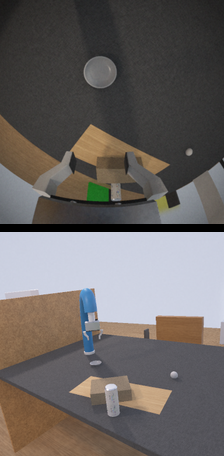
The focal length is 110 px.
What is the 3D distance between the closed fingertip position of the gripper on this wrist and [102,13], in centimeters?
30.8

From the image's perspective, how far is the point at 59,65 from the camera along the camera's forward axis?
0.26 metres

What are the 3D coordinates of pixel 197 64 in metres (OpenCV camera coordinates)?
(0.276, -0.152, 0.253)

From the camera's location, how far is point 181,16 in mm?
181

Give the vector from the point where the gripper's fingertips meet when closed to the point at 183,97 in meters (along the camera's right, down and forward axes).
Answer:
(0.255, -0.102, 0.189)

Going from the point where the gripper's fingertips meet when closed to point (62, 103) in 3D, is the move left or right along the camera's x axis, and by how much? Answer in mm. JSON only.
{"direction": "left", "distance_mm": 139}

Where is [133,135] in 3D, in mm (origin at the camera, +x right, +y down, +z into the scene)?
(78, 83, 380)

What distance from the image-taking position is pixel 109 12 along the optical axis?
19.0 centimetres

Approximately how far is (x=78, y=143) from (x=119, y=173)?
215 mm

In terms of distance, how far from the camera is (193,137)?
1.347ft

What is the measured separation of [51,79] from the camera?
10.69 inches

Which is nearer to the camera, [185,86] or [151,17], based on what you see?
[151,17]

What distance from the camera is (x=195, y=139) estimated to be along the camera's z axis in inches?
16.56

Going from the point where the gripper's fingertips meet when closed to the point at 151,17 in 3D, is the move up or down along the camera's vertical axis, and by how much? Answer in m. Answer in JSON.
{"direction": "up", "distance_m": 0.301}

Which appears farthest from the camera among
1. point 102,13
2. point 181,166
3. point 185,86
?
point 181,166

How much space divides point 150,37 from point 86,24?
0.541 ft

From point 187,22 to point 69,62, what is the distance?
368 mm

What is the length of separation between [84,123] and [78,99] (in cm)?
8.7

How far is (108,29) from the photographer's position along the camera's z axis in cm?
21.6

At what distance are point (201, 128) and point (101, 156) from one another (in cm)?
48.3

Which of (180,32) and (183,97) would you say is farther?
(183,97)

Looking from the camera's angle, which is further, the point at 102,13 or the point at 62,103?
the point at 62,103

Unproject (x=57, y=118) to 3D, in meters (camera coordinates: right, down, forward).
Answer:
(-0.185, 0.023, 0.338)

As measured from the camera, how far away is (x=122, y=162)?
0.42 m

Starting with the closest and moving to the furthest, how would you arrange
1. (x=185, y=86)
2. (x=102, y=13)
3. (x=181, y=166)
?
1. (x=102, y=13)
2. (x=185, y=86)
3. (x=181, y=166)

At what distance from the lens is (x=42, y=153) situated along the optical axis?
156.5 centimetres

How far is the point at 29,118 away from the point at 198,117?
2.221 feet
